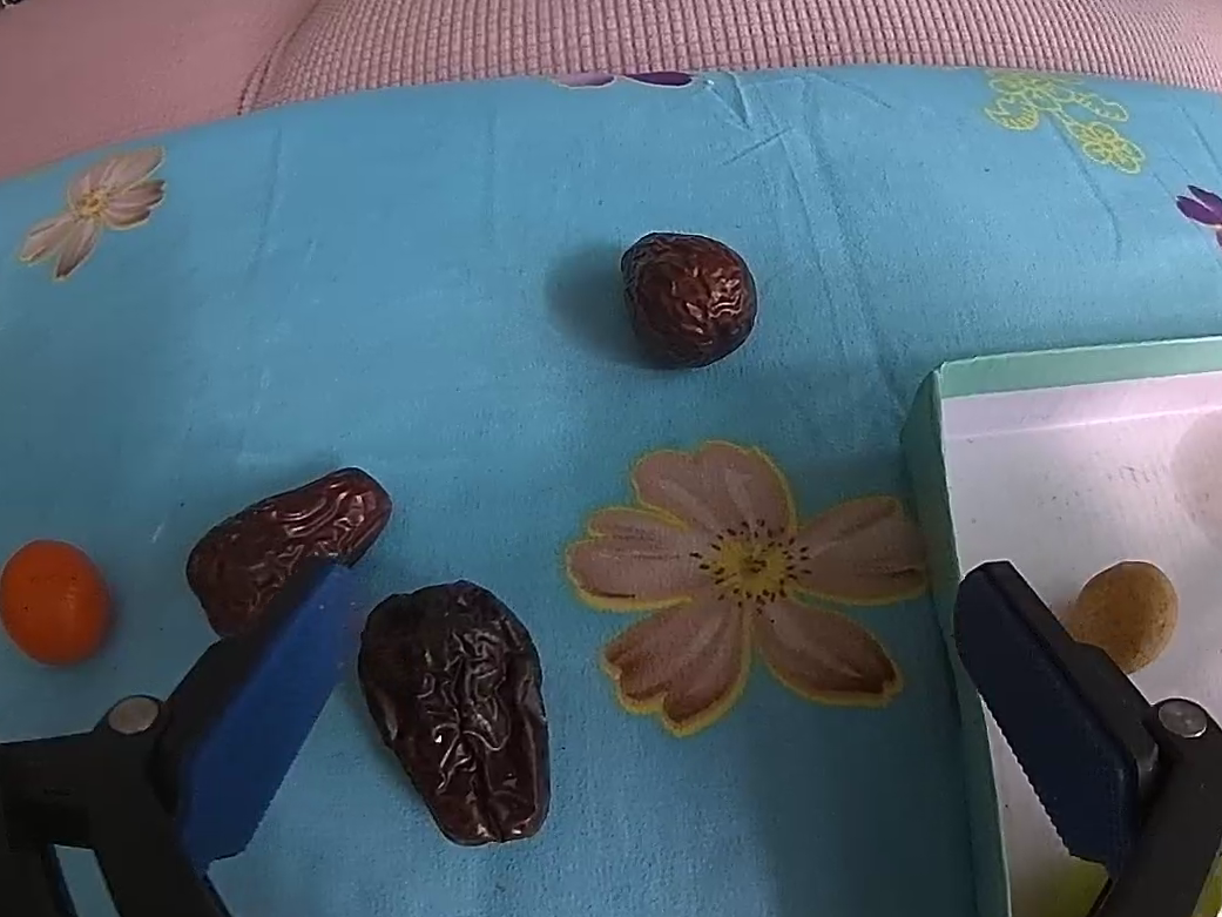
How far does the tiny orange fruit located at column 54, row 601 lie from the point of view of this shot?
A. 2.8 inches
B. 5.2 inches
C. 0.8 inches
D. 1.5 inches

B

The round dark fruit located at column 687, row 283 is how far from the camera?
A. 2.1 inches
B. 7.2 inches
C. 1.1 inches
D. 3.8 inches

B

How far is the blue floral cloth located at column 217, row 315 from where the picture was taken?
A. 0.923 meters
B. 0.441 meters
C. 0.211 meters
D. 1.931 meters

C

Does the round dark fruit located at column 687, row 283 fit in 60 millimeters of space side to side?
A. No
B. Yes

B

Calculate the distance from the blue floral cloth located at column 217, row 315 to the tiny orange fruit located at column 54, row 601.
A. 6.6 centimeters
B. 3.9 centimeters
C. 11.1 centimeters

C

